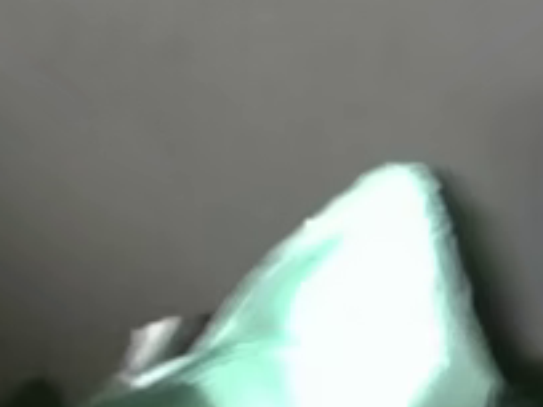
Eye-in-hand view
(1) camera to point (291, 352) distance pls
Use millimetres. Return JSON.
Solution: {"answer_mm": 96}
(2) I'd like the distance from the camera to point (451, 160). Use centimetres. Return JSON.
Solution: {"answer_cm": 10.7}
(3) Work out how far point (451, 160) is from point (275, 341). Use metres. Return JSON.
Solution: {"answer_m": 0.032}
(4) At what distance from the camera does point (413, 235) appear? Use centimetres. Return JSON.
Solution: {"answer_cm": 9.9}
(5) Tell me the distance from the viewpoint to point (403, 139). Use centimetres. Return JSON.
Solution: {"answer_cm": 10.8}
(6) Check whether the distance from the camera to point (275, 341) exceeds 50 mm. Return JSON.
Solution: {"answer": true}
